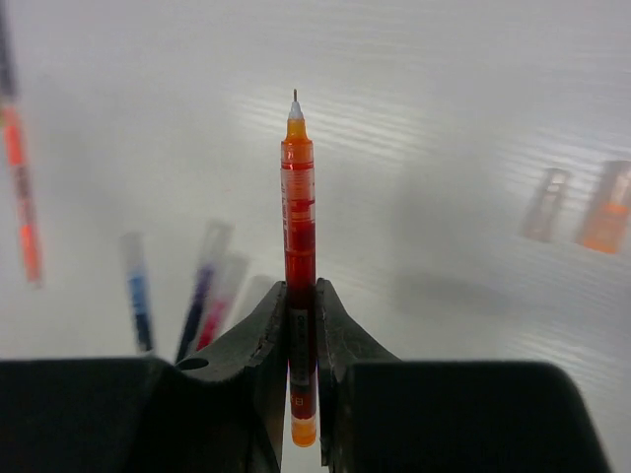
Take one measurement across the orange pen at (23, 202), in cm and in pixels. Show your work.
Physical size ~ 14.1 cm
Endpoints: (8, 104), (36, 283)
Size in the image = sqrt((36 - 8)**2 + (283 - 104)**2) = 181 px
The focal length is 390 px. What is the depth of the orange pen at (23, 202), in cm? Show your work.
Depth = focal length * physical size / size in the image = 390 * 14.1 / 181 = 30.4 cm
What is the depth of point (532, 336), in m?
0.184
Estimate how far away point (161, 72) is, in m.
0.238
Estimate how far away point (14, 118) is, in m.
0.295
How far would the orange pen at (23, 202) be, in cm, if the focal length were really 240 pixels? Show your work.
Depth = focal length * physical size / size in the image = 240 * 14.1 / 181 = 18.7 cm
